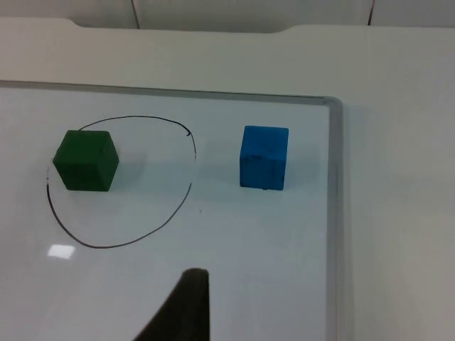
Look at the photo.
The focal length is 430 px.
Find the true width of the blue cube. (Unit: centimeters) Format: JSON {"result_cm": 4.7}
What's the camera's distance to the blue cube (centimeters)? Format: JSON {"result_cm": 44.3}
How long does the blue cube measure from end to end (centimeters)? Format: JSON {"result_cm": 6.8}
